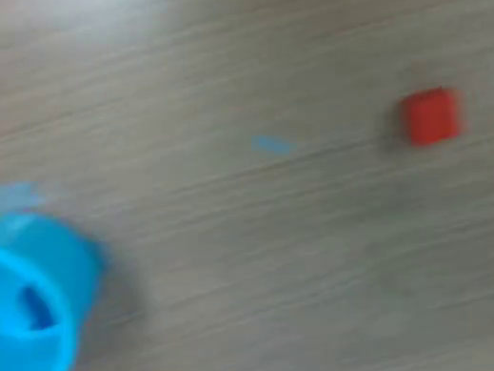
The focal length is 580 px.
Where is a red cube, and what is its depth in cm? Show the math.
Pixel: (430, 111)
Edge pixels: (404, 122), (458, 110)
Apparent span = sqrt((458 - 404)^2 + (122 - 110)^2) = 55 px
Physical span ≈ 3.0 cm
Depth = focal length * physical span / apparent span = 580 * 3.0 / 55 = 31.6 cm
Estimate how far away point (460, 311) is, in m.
0.396
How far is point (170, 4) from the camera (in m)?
0.322
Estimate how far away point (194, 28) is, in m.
0.327
